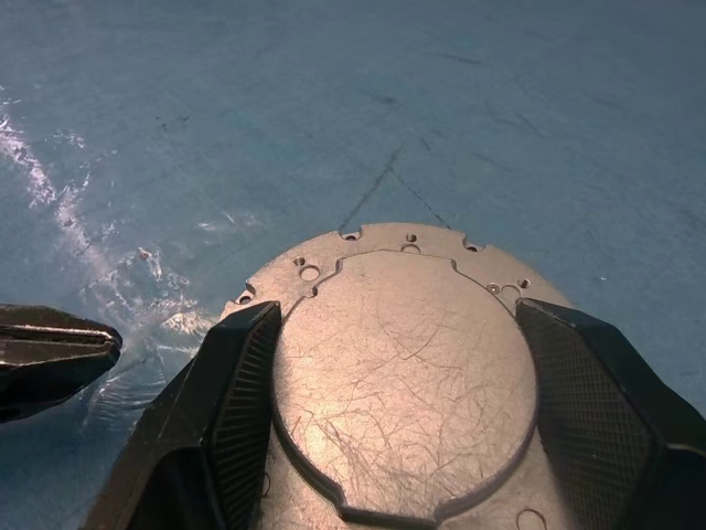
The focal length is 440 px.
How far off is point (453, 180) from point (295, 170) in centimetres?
7.6

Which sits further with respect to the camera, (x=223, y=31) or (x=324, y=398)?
(x=223, y=31)

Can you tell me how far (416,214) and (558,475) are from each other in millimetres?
127

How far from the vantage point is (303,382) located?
89mm

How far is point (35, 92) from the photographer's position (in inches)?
10.08

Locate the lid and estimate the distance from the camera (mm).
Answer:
(403, 377), 89 mm

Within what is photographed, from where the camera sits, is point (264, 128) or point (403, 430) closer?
point (403, 430)

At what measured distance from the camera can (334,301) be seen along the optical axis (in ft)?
0.34

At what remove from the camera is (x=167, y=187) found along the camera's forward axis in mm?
203

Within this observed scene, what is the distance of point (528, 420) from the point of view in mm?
84

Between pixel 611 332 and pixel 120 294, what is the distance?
159 mm

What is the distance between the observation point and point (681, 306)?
15.7cm

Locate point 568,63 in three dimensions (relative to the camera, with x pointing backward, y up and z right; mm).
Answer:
(-272, 128, 140)

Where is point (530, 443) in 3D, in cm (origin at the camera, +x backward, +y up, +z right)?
(-8.3, -3.4, 3.5)

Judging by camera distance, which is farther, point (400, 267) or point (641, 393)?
point (400, 267)

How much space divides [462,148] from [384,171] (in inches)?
1.73

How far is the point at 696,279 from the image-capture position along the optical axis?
164 millimetres

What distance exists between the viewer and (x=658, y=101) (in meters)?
0.24
